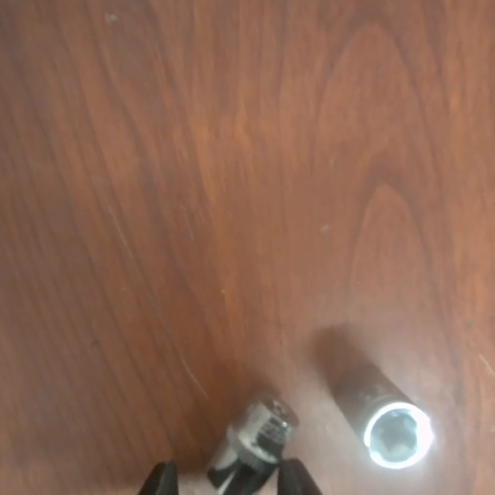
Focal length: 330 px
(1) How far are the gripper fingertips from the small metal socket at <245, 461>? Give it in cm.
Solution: 0.8
